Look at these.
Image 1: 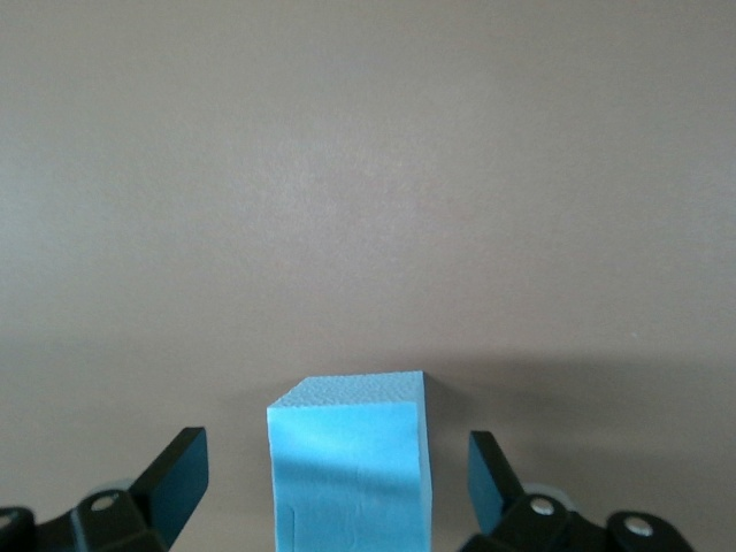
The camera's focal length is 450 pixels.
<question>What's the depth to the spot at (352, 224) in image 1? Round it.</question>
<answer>22 centimeters</answer>
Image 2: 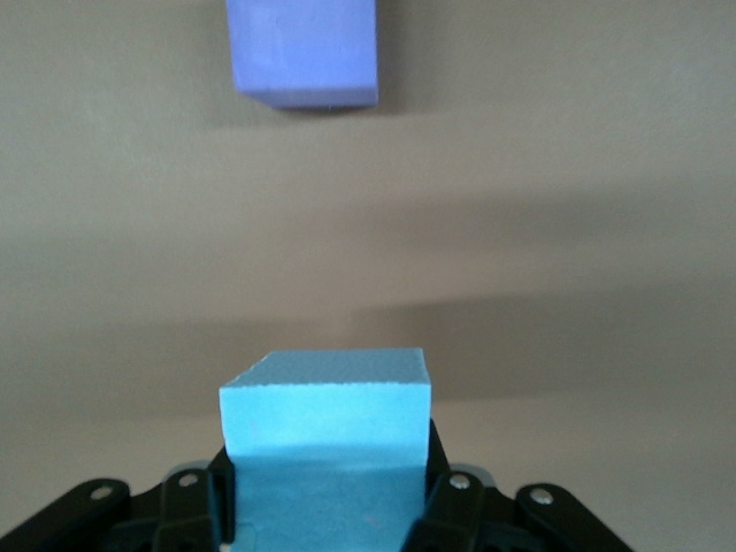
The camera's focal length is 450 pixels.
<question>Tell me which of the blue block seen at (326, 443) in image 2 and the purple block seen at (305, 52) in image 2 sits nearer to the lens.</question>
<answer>the blue block</answer>
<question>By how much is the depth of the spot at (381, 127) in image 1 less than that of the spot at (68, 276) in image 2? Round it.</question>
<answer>5 centimeters</answer>
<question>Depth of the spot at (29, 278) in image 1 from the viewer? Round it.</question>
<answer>25 centimeters</answer>
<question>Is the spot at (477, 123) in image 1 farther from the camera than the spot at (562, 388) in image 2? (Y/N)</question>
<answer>N</answer>
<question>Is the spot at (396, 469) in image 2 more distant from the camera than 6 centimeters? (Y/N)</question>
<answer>Y</answer>
